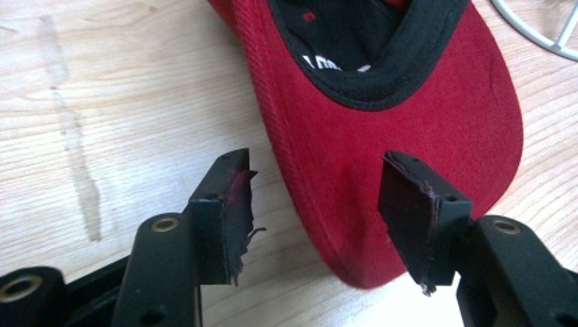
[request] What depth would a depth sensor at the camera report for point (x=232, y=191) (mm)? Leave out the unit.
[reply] 81
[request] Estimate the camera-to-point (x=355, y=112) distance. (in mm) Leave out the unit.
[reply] 152
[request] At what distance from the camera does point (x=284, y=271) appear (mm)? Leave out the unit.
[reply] 136
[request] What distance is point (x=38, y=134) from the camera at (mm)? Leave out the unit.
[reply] 150
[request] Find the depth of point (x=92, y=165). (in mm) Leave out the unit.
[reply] 147
